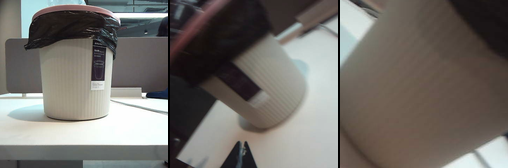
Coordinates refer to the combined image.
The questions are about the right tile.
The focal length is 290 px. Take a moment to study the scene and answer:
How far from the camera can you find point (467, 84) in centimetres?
25.2

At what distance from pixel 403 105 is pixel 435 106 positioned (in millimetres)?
30

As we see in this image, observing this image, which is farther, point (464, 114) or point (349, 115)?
point (349, 115)

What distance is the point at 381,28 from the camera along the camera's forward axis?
0.993ft

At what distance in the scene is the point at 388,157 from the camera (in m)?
0.30

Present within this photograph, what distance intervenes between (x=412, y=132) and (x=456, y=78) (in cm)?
7.2

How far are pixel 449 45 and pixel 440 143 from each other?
0.340ft

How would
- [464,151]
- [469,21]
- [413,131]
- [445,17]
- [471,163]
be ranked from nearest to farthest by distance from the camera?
[469,21], [445,17], [413,131], [464,151], [471,163]

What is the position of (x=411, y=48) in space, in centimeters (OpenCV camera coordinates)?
(-1.2, -3.3, 26.8)

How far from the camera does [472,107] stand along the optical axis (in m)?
0.27

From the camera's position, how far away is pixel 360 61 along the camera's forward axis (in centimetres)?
31.5

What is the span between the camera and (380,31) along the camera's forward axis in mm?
305

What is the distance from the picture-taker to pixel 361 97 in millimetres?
300

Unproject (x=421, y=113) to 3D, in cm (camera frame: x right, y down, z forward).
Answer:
(-0.2, 2.8, 27.1)

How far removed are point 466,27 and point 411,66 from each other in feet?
0.20

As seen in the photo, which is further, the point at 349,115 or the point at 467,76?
the point at 349,115

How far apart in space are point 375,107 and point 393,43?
0.219 ft

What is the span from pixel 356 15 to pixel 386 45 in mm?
338

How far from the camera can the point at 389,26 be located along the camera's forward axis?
29.4 centimetres

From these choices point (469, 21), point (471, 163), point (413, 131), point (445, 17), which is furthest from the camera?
point (471, 163)

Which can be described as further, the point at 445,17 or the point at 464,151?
the point at 464,151

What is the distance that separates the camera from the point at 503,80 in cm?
24.6

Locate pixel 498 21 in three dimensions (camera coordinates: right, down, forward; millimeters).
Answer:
(52, -44, 216)
